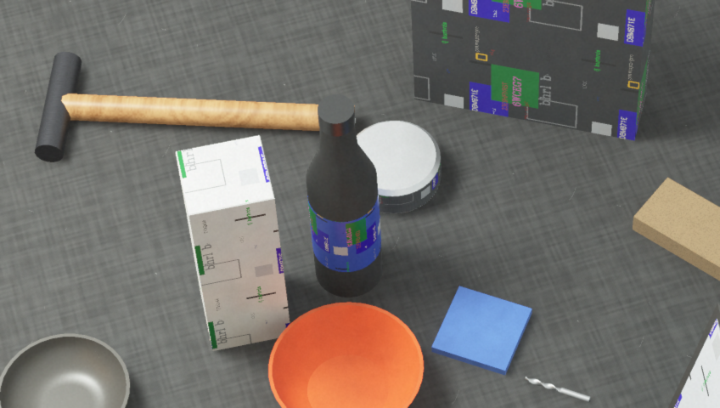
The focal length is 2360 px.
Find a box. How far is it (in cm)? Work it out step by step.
Pixel: (235, 241)
Edge pixels: (193, 250), (279, 235)
Span in pixels = sqrt((279 - 193)^2 + (250 - 235)^2) = 87 px
Physical span ≈ 7.1 cm
Depth = focal length * physical span / span in pixels = 2360 * 7.1 / 87 = 192.6 cm
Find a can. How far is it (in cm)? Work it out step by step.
Pixel: (402, 164)
Edge pixels: (390, 120), (418, 207)
Span in pixels = sqrt((418 - 390)^2 + (207 - 120)^2) = 91 px
Physical span ≈ 8.6 cm
Depth = focal length * physical span / span in pixels = 2360 * 8.6 / 91 = 223.0 cm
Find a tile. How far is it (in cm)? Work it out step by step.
Pixel: (481, 330)
Edge pixels: (445, 318), (518, 342)
Span in pixels = sqrt((518 - 445)^2 + (342 - 318)^2) = 77 px
Physical span ≈ 6.8 cm
Depth = focal length * physical span / span in pixels = 2360 * 6.8 / 77 = 208.4 cm
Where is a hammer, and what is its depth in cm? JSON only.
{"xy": [151, 110], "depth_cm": 218.3}
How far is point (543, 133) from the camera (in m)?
2.18
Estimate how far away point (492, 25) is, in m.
2.09
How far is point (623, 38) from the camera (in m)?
2.06
